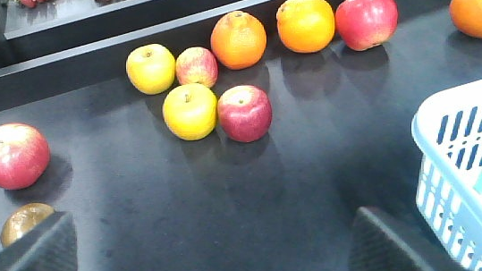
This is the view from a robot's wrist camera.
**Question:** What's the along-axis gap between the gripper tips and the basket in cm? Roughly is fine. Don't use digits.
**Answer:** Thirty-three centimetres

**Question:** On which side, left or right, of the fingers is the basket?
**Answer:** Right

